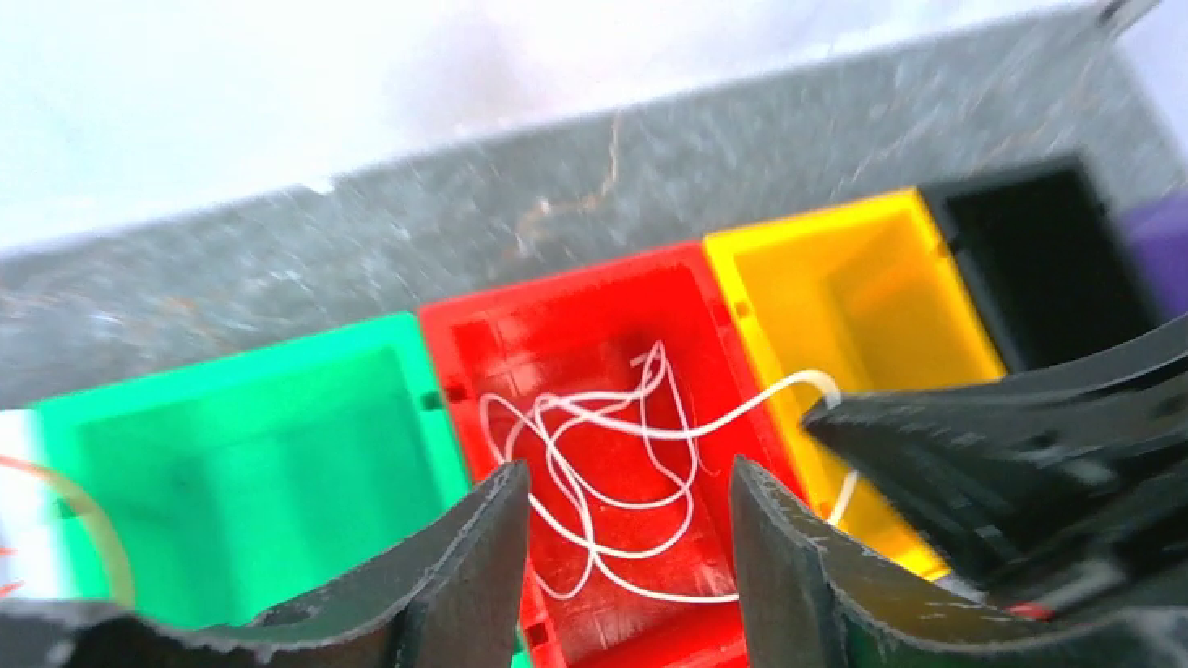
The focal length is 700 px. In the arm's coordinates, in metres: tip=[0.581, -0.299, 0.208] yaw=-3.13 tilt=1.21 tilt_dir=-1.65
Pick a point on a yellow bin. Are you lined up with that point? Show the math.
Yellow bin: pixel (840, 279)
Where the gripper would land if lowered straight down: (533, 558)
Error right in the image ≈ 0.162 m
Error up in the image ≈ 0.155 m
Image right, in the arm's axes = (cos(yaw), sin(yaw)) = (cos(-3.13), sin(-3.13)) = (-1.000, -0.012)
Image up, in the arm's axes = (-sin(yaw), cos(yaw)) = (0.012, -1.000)
Move = error right × image right + error up × image up = 0.162 × (-1.000, -0.012) + 0.155 × (0.012, -1.000) = (-0.160, -0.157) m
Goal = tip + move = (0.581, -0.299) + (-0.160, -0.157) = (0.421, -0.456) m
Distance to move = √((-0.160)² + (-0.157)²) = 0.224 m
Lined up (within 0.02 m)? 0.224 ≥ 0.02, so no
